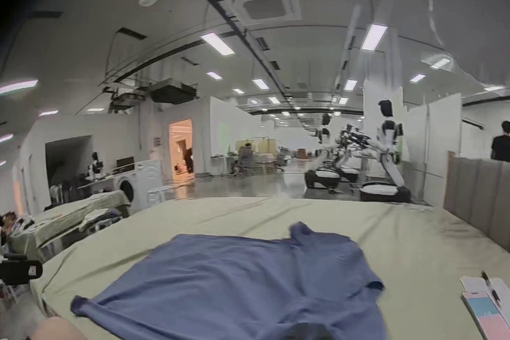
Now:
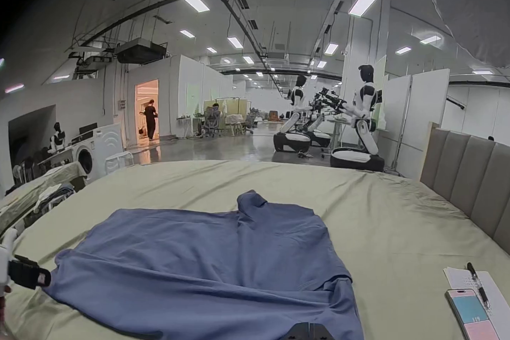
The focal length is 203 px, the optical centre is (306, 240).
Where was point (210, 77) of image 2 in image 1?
[239, 118]
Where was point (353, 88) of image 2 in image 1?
[376, 124]
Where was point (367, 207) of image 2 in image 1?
[394, 234]
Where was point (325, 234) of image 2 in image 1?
[361, 254]
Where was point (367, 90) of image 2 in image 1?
[388, 125]
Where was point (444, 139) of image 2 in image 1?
[460, 165]
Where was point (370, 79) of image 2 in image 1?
[390, 113]
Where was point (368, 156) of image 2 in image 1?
[395, 188]
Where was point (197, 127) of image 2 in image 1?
[230, 166]
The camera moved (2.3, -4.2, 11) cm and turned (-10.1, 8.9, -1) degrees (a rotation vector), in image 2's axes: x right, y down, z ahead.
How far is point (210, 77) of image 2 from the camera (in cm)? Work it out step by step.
Match in image 1: (239, 118)
Lens distortion: too large to triangulate
Estimated depth ≈ 560.6 cm
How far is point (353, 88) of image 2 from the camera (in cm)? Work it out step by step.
Match in image 1: (376, 124)
Lens distortion: too large to triangulate
Estimated depth ≈ 473.1 cm
